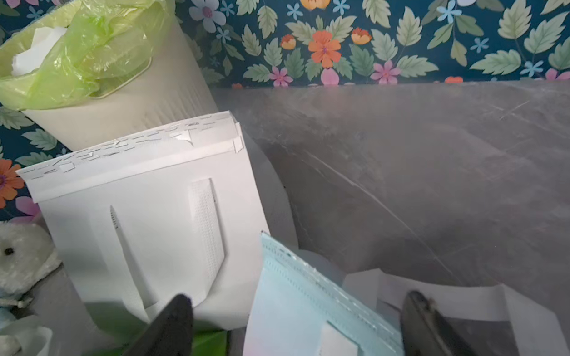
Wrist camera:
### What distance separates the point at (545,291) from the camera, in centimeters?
It's 35.3 cm away.

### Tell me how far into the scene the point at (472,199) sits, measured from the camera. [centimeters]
43.3 cm.

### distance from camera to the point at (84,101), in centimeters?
The camera is 36.9 cm from the point at (84,101).

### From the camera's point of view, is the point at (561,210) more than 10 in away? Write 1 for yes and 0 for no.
1

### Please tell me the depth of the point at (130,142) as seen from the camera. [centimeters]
30.3 cm, roughly.

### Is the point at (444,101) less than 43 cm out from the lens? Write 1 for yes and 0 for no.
0

